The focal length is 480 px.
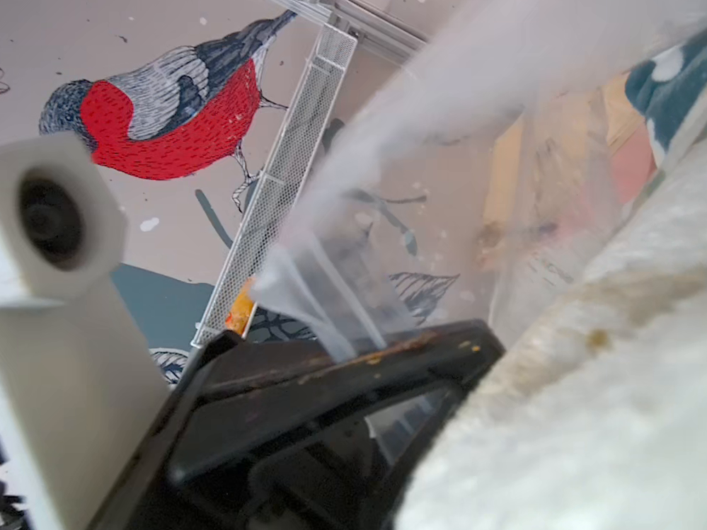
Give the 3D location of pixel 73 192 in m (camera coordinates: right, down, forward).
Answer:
(-0.056, -0.014, 0.107)

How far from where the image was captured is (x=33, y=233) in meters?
0.100

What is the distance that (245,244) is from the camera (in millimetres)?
675

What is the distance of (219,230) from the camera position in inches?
28.14

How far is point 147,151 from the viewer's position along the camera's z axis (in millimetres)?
719

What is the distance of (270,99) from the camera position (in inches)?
30.18

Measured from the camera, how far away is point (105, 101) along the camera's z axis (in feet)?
2.363

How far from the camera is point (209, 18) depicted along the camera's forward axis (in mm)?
771

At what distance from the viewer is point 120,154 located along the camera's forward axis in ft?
2.336

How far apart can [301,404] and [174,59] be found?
0.758 meters

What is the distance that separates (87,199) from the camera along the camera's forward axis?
0.110 meters

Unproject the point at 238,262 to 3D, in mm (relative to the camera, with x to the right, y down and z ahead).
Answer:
(-145, -3, 662)

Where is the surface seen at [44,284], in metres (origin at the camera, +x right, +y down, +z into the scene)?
(-0.057, 0.003, 0.100)
